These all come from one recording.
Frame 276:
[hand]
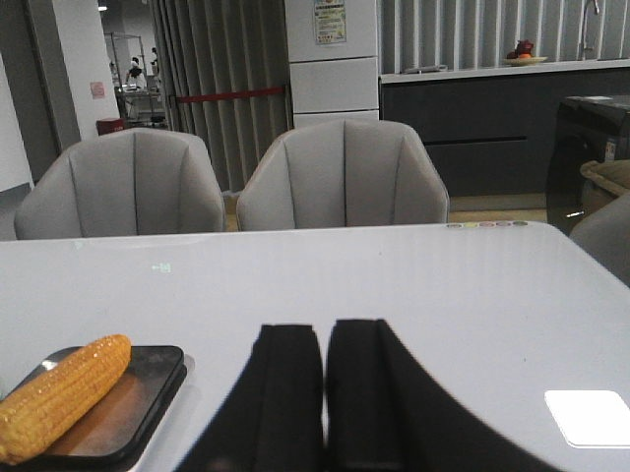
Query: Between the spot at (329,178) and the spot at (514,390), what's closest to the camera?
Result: The spot at (514,390)
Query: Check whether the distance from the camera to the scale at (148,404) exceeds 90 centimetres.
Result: No
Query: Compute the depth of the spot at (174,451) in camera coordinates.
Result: 39.6 centimetres
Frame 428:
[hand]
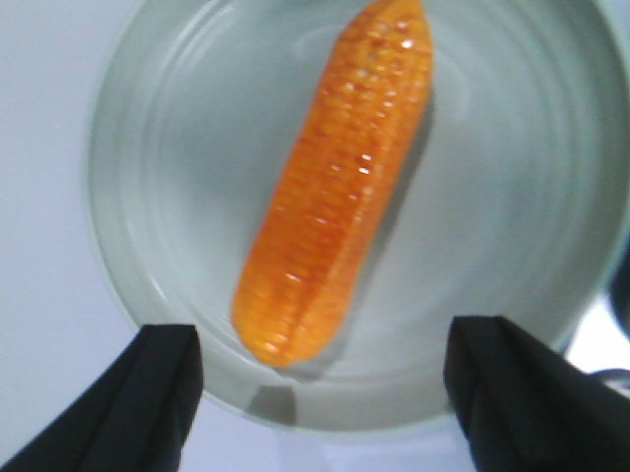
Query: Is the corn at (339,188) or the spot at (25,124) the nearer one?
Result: The corn at (339,188)
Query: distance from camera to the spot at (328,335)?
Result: 16.7 centimetres
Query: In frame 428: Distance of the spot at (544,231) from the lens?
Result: 17.1 centimetres
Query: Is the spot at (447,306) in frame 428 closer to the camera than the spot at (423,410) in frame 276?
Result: No
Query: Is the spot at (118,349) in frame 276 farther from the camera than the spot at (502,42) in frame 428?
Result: Yes
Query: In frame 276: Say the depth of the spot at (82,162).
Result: 121.8 centimetres
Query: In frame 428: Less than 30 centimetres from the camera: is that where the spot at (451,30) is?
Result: Yes
